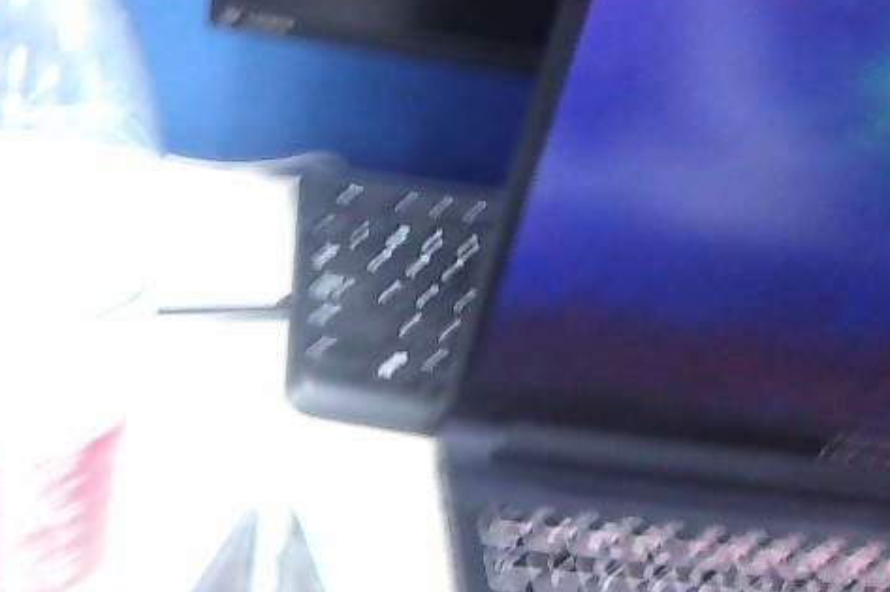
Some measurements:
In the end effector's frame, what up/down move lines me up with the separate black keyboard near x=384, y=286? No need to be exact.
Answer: 16 centimeters down
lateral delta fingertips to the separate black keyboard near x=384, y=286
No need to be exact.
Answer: 2 centimeters right
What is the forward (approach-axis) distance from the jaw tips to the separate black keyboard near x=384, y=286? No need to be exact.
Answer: 26 centimeters
